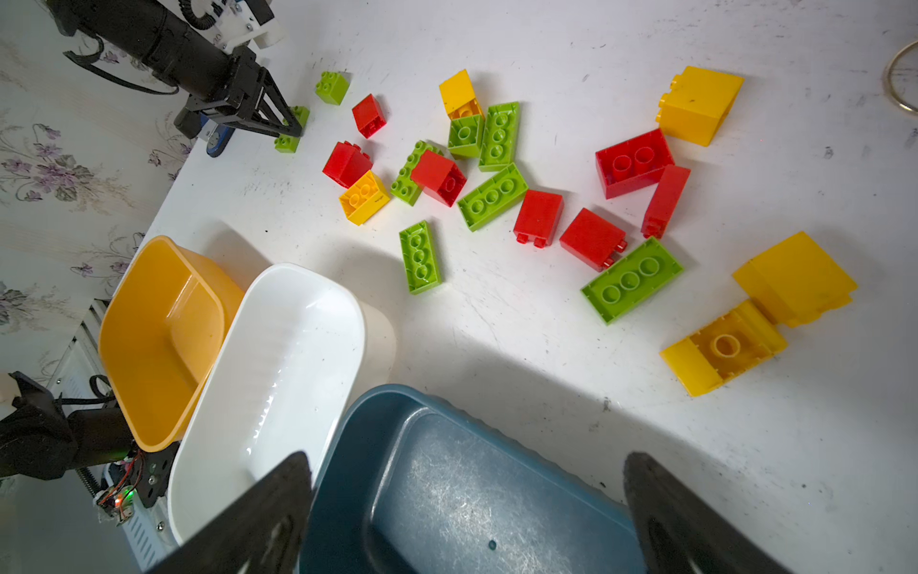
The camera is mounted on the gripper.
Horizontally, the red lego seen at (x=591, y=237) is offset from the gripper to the right.
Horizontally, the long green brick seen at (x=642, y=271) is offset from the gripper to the right.
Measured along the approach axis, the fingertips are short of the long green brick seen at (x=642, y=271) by 0.150 metres.
